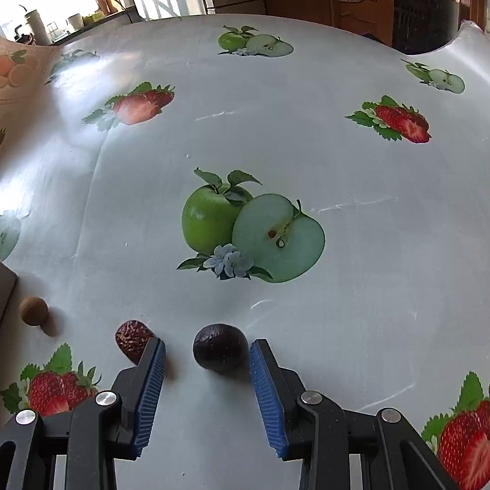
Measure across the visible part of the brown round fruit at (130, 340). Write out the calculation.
Actual size ≈ 2.0 cm
Opposite edges: (123, 353), (142, 323)
Apparent size = √((142 - 123)² + (353 - 323)²) = 36 px
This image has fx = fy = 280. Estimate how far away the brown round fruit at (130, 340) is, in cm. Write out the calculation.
Depth = focal length · actual size / apparent size = 280 · 2.0 / 36 = 15.6 cm
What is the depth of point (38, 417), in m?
0.064
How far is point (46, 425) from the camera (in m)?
0.065
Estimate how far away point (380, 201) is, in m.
0.159
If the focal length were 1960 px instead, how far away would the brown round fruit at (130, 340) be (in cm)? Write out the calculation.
Depth = focal length · actual size / apparent size = 1960 · 2.0 / 36 = 108.9 cm
